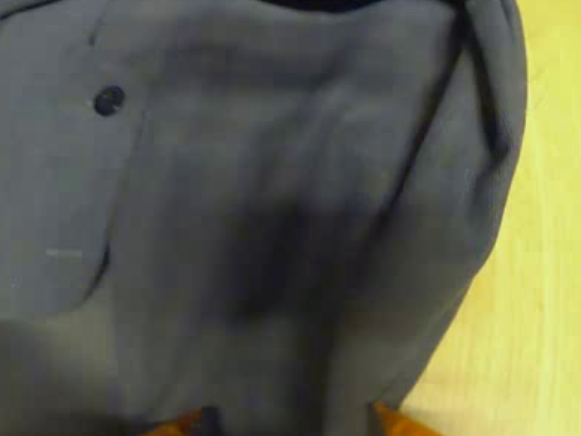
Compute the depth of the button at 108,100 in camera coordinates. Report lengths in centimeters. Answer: 19.1 centimeters
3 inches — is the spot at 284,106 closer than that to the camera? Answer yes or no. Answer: no
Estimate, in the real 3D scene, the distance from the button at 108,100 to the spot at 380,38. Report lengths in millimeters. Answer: 125 millimeters
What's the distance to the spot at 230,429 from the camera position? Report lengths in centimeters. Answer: 14.2 centimeters
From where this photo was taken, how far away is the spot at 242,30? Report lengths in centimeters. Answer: 20.4 centimeters
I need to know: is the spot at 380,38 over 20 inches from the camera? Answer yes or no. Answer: no
